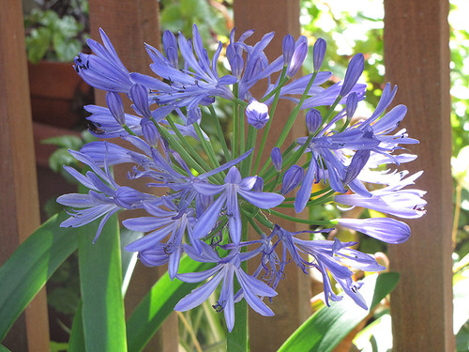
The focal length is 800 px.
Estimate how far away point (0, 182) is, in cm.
69.3
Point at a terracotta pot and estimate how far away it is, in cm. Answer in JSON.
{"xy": [58, 95], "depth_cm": 101.0}
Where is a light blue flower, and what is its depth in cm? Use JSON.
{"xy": [227, 286], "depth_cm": 40.5}
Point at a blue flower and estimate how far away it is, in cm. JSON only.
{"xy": [329, 262], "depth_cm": 40.7}
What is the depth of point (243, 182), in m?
0.384
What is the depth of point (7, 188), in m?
0.690
